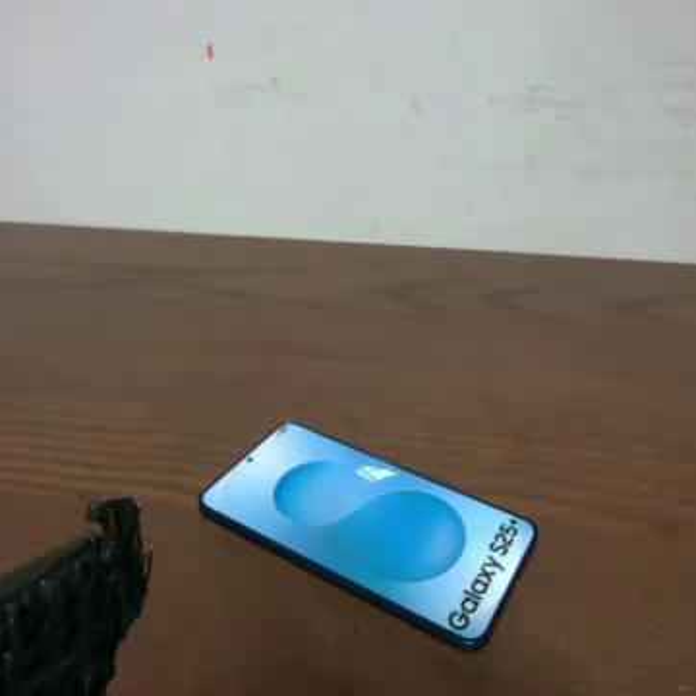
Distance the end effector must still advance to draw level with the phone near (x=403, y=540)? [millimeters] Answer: Approximately 159 mm.
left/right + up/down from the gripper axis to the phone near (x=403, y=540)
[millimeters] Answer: 15 mm left, then 143 mm down.
